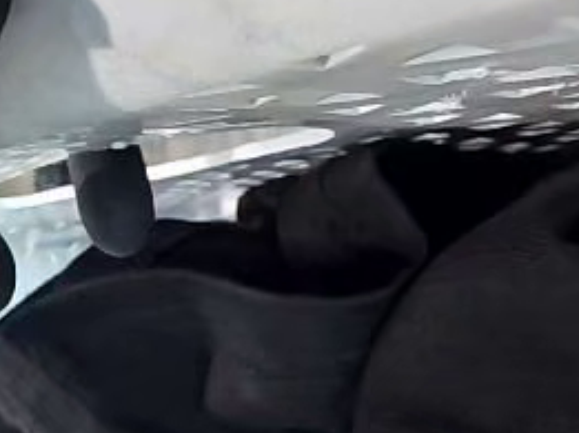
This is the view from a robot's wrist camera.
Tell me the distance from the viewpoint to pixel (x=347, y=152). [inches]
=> 5.0
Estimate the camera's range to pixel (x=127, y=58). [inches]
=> 2.6
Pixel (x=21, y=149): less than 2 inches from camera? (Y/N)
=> N
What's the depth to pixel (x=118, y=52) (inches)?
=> 2.6
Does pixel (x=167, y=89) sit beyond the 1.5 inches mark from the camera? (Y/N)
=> Y
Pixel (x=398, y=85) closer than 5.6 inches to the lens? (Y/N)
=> Y
